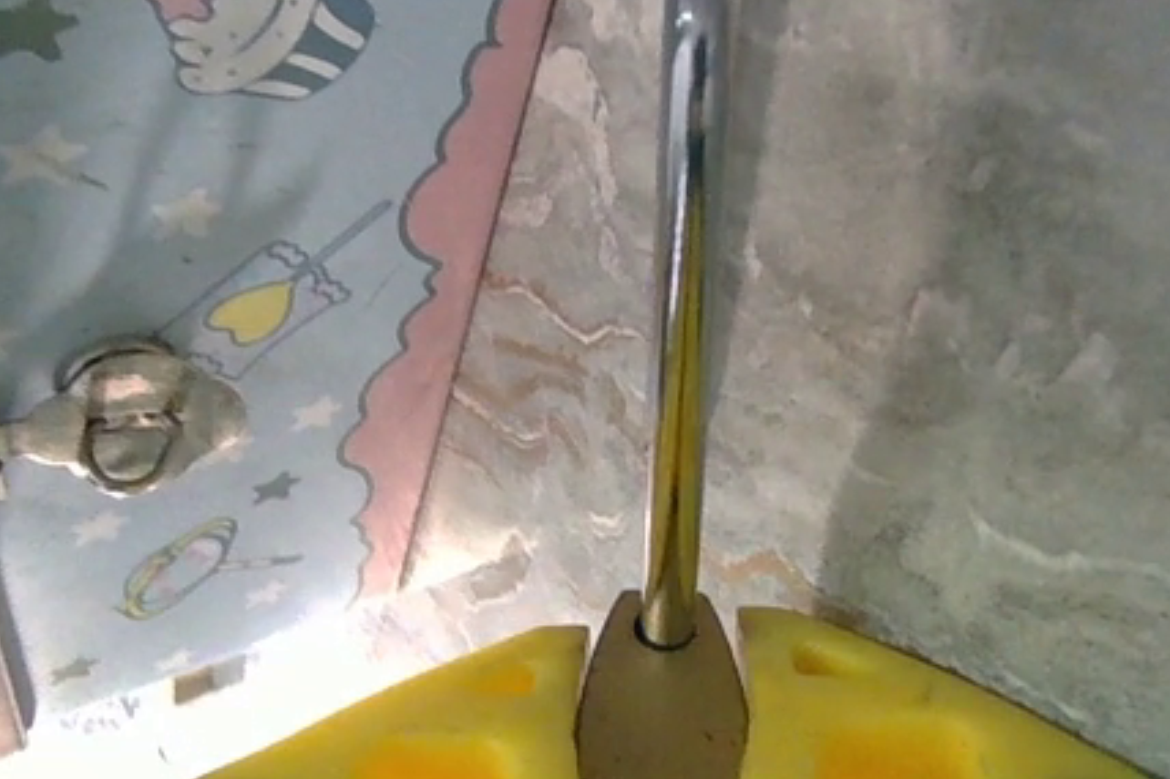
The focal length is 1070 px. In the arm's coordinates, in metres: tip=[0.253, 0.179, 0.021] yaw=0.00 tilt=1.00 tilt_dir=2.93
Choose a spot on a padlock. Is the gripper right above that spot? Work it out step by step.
Padlock: pixel (660, 736)
Going straight down, the gripper lands at: (755, 635)
Error right in the picture ≈ 0.014 m (measured parallel to the ground, though from here the point appears left of the landing spot)
Error up in the picture ≈ 0.007 m (measured parallel to the ground, though from here the point appears below the landing spot)
Picture right, in the arm's axes = (cos(yaw), sin(yaw)) = (cos(0.00), sin(0.00)) = (1.000, 0.000)
Picture up, in the arm's axes = (-sin(yaw), cos(yaw)) = (0.000, 1.000)
Move = error right · picture right + error up · picture up = 0.014 · (1.000, 0.000) + 0.007 · (0.000, 1.000) = (0.014, 0.007) m
New position = tip + move = (0.253, 0.179) + (0.014, 0.007) = (0.267, 0.186) m
Length of the move = √(0.014² + 0.007²) = 0.016 m
Lined up (within 0.02 m)? 0.016 < 0.02, so yes
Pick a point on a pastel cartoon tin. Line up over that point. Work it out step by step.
Pastel cartoon tin: pixel (184, 25)
Going straight down, the gripper lands at: (755, 635)
Error right in the picture ≈ -0.026 m
Error up in the picture ≈ 0.056 m
Picture right, in the arm's axes = (cos(yaw), sin(yaw)) = (cos(0.00), sin(0.00)) = (1.000, 0.000)
Picture up, in the arm's axes = (-sin(yaw), cos(yaw)) = (0.000, 1.000)
Move = error right · picture right + error up · picture up = -0.026 · (1.000, 0.000) + 0.056 · (0.000, 1.000) = (-0.026, 0.056) m
New position = tip + move = (0.253, 0.179) + (-0.026, 0.056) = (0.227, 0.235) m
Length of the move = √((-0.026)² + 0.056²) = 0.062 m
Lined up to begin with (within 0.02 m)? 0.062 ≥ 0.02, so no
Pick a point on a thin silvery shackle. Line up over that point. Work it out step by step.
Thin silvery shackle: pixel (679, 244)
Going straight down, the gripper lands at: (755, 635)
Error right in the picture ≈ 0.000 m
Error up in the picture ≈ 0.039 m
Picture right, in the arm's axes = (cos(yaw), sin(yaw)) = (cos(0.00), sin(0.00)) = (1.000, 0.000)
Picture up, in the arm's axes = (-sin(yaw), cos(yaw)) = (0.000, 1.000)
Move = error right · picture right + error up · picture up = 0.000 · (1.000, 0.000) + 0.039 · (0.000, 1.000) = (0.000, 0.039) m
New position = tip + move = (0.253, 0.179) + (0.000, 0.039) = (0.253, 0.218) m
Length of the move = √(0.000² + 0.039²) = 0.039 m
Lined up to begin with (within 0.02 m)? 0.039 ≥ 0.02, so no
